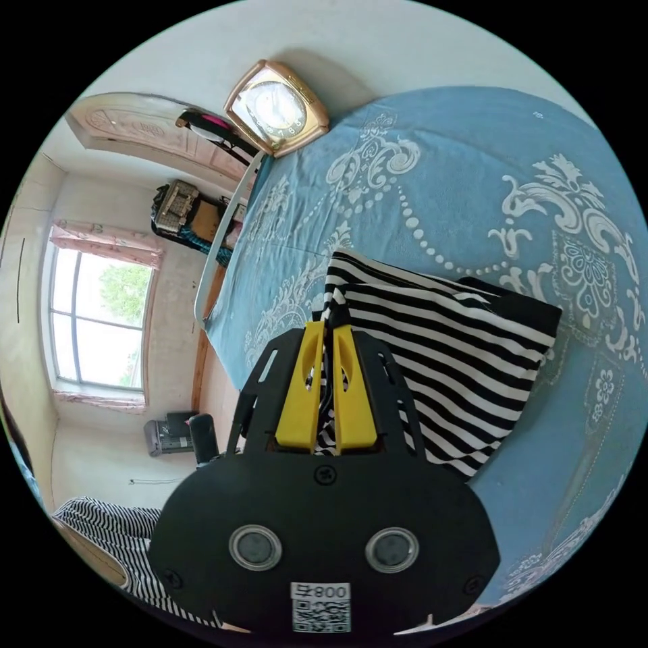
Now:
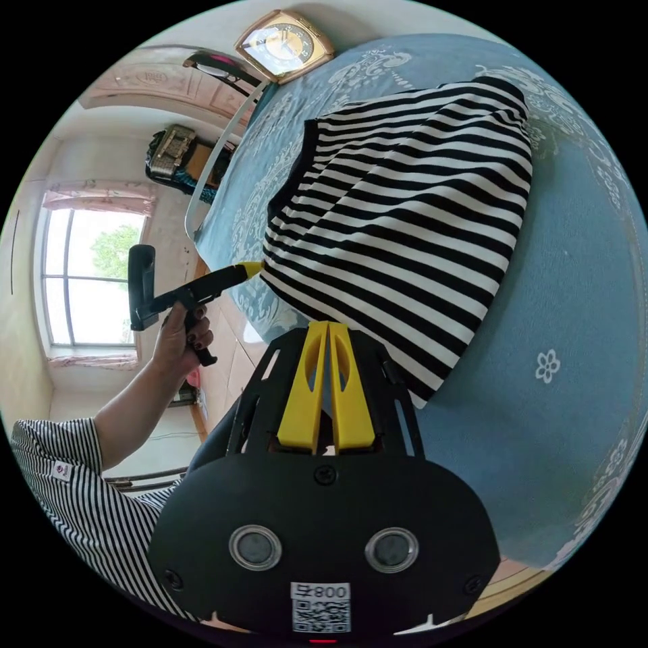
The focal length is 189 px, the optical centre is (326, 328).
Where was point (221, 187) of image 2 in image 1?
[226, 280]
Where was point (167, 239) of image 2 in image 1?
[175, 292]
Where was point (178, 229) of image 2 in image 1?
[185, 283]
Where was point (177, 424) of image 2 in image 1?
[185, 470]
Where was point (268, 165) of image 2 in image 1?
[273, 296]
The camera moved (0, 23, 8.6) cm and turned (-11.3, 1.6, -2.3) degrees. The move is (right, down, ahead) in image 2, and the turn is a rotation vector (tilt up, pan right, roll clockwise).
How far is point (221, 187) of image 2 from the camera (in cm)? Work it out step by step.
Match in image 1: (226, 280)
Lens distortion: too large to triangulate
Estimated depth ≈ 60.7 cm
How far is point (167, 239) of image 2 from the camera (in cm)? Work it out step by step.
Match in image 1: (175, 292)
Lens distortion: too large to triangulate
Estimated depth ≈ 206.3 cm
